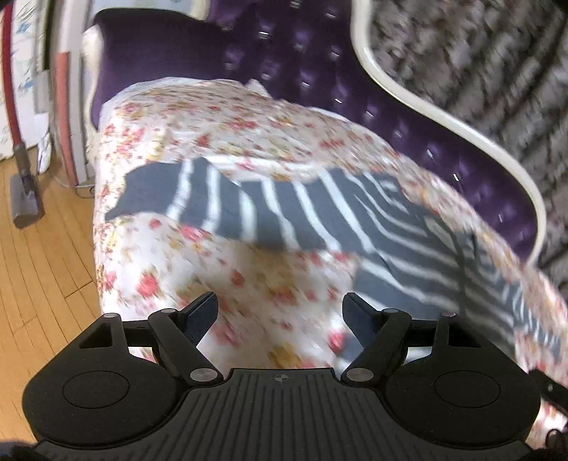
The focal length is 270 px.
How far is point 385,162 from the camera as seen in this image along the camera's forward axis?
513mm

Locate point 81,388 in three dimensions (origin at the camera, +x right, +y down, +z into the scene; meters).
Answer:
(-0.050, 0.038, 0.044)

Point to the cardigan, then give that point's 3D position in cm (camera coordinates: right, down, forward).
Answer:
(372, 227), at (10.9, -1.1, 30.1)

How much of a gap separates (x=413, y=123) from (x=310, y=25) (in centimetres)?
36.3

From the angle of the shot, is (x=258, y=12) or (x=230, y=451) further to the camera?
(x=258, y=12)

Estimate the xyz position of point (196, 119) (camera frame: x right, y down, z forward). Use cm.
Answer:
(-13.2, -18.2, 37.0)

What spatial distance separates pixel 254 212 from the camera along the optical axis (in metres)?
0.282

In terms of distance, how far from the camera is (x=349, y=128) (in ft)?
1.918

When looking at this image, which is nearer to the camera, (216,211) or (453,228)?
(216,211)

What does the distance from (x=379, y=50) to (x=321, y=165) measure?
1.544ft

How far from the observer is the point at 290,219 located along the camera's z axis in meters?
0.295

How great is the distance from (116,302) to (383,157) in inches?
21.58

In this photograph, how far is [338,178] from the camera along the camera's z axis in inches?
13.20

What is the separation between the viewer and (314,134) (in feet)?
1.517

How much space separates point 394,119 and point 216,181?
1.697 feet

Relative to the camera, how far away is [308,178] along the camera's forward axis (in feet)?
1.145

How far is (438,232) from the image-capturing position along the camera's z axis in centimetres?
36.2

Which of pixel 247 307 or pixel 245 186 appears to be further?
pixel 245 186
